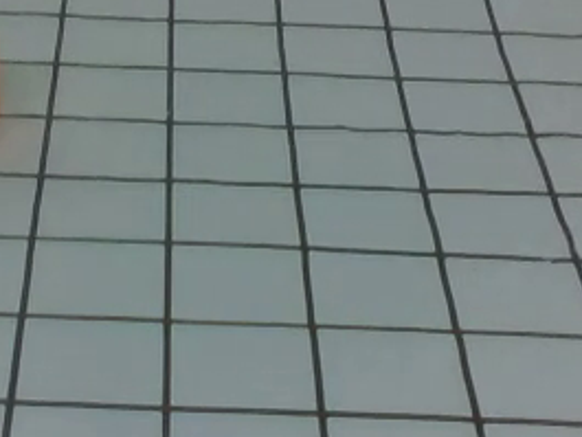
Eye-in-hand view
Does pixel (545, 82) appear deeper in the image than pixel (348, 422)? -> yes
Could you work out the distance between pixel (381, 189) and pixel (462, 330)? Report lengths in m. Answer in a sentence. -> That's roughly 0.074 metres.
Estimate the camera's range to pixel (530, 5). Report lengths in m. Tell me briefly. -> 0.604 metres, roughly.
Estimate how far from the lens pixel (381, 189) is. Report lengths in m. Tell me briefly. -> 0.489 metres, roughly.
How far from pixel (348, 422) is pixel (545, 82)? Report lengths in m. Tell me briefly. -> Somewhere around 0.215 metres.
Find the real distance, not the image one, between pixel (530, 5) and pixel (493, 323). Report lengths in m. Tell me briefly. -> About 0.211 metres apart.
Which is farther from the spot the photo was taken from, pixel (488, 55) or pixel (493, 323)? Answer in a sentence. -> It's pixel (488, 55).
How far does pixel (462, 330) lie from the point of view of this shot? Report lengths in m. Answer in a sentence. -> That's 0.437 metres.
